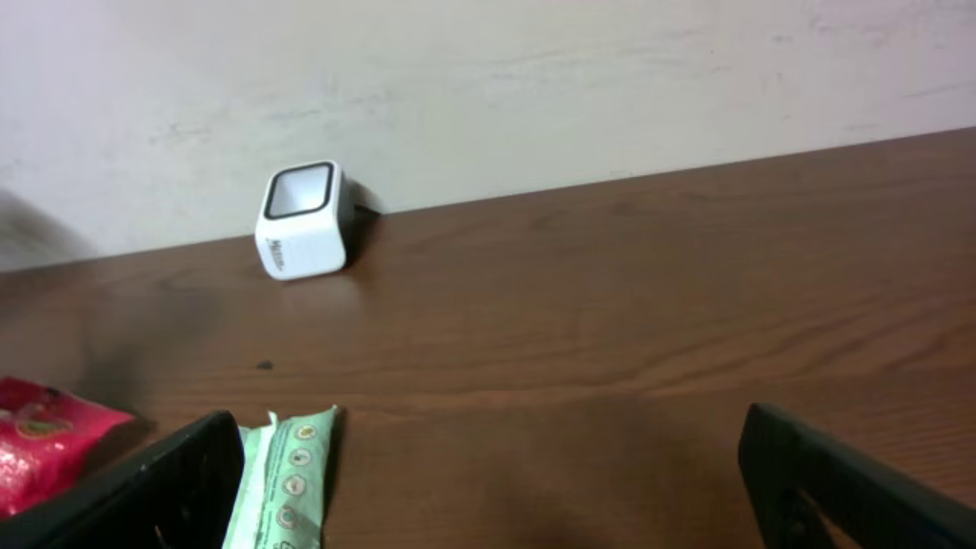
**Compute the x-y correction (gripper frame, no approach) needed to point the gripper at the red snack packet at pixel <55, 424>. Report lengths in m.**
0.285 m left, 0.156 m down.

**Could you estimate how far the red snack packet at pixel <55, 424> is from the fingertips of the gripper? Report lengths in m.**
About 0.372 m.

